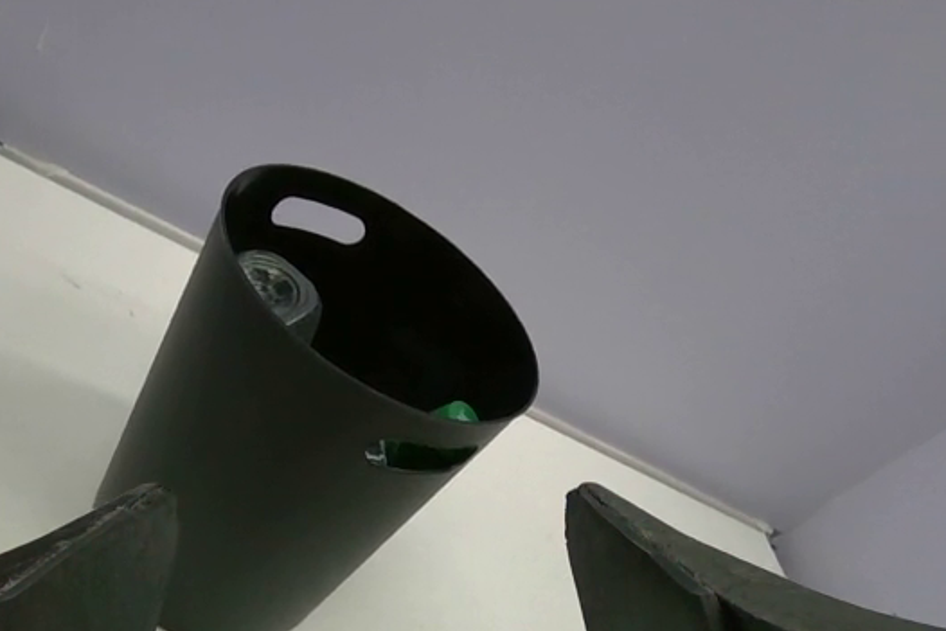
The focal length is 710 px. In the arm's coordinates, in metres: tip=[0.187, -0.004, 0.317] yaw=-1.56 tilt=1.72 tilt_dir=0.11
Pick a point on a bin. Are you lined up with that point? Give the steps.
Bin: pixel (263, 425)
Spot straight below the gripper: below the picture
Gap right in the picture ≈ 0.008 m
Gap up in the picture ≈ 0.149 m
Picture right, in the arm's axes = (cos(yaw), sin(yaw)) = (cos(-1.56), sin(-1.56)) = (0.011, -1.000)
Picture up, in the arm's axes = (-sin(yaw), cos(yaw)) = (1.000, 0.011)
Move = gap right * picture right + gap up * picture up = 0.008 * (0.011, -1.000) + 0.149 * (1.000, 0.011) = (0.149, -0.006) m
Goal = tip + move = (0.187, -0.004) + (0.149, -0.006) = (0.336, -0.010) m
Distance to move = sqrt(0.149^2 + (-0.006)^2) = 0.149 m
Lined up (within 0.02 m)? 0.149 >= 0.02, so no
